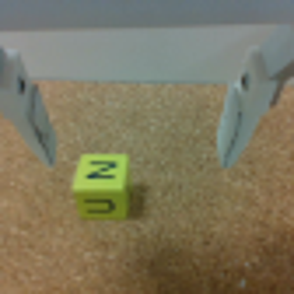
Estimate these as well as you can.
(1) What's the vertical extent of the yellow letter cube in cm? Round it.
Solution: It's 3 cm tall.
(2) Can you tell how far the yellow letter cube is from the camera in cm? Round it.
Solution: 25 cm from the camera.
